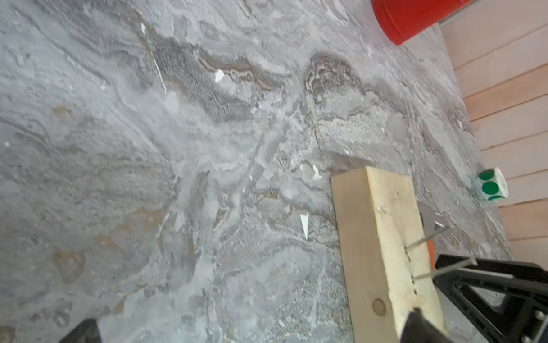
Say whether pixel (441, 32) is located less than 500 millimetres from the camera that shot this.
No.
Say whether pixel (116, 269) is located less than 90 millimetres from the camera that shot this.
No.
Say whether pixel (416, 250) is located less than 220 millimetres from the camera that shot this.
No.
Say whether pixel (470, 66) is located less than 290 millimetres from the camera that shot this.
No.
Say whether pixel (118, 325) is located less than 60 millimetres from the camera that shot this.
No.
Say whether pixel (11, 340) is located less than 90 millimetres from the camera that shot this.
No.
